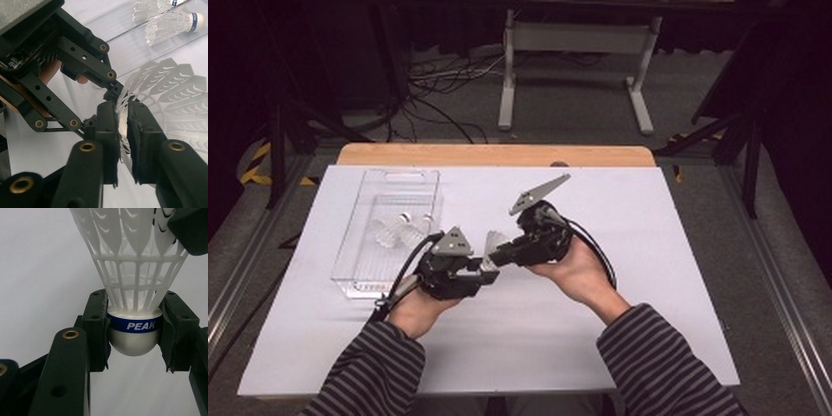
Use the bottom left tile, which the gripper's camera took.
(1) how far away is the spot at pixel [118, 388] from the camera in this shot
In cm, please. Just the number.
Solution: 16.4
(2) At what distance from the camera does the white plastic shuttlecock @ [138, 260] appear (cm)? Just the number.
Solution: 6.8
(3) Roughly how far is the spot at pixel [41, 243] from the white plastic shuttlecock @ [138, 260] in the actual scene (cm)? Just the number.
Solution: 22.6
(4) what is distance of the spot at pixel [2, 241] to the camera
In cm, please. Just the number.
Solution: 25.8
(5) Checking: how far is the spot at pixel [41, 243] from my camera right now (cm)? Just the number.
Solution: 25.8
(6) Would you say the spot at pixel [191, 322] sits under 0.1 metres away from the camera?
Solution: yes
